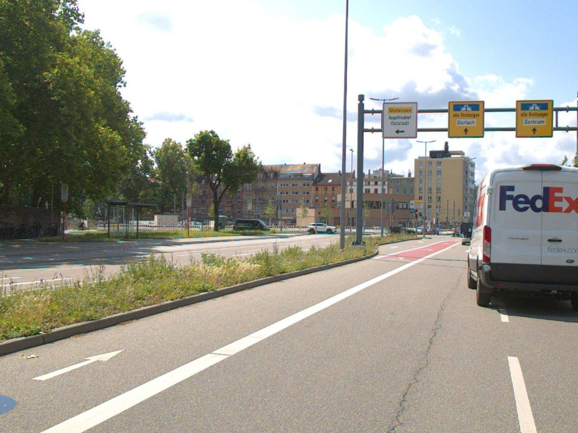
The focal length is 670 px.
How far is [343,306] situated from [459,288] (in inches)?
204

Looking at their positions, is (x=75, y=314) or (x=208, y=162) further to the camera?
(x=208, y=162)

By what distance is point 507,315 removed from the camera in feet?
36.3

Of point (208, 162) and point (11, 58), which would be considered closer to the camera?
point (11, 58)

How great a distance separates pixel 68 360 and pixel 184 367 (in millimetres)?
1178

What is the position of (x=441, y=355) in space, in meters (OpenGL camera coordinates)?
(1.73, -1.51, -7.57)

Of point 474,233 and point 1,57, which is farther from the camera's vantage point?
point 1,57

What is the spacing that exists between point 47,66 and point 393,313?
26.4 m

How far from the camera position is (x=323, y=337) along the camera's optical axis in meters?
8.45

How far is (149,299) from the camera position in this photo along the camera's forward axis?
1095 cm

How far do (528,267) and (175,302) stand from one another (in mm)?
5965

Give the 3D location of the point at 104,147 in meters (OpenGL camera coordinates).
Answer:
(-12.88, 4.62, -47.26)

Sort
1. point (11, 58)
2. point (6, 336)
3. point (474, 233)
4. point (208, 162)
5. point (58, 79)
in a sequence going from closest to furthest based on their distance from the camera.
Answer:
1. point (6, 336)
2. point (474, 233)
3. point (11, 58)
4. point (58, 79)
5. point (208, 162)

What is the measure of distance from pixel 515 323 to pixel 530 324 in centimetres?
22

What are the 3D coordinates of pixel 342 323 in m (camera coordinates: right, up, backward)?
(0.76, -1.46, -9.60)

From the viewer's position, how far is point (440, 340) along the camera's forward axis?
8.63 meters

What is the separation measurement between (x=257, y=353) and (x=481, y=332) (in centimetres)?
363

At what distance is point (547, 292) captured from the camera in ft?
40.4

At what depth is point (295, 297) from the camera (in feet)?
40.9

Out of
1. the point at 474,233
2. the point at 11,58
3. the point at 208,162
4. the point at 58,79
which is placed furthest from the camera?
the point at 208,162

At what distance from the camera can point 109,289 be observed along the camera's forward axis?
35.8 feet

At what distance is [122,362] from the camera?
669cm

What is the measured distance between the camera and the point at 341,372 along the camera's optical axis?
21.7 feet
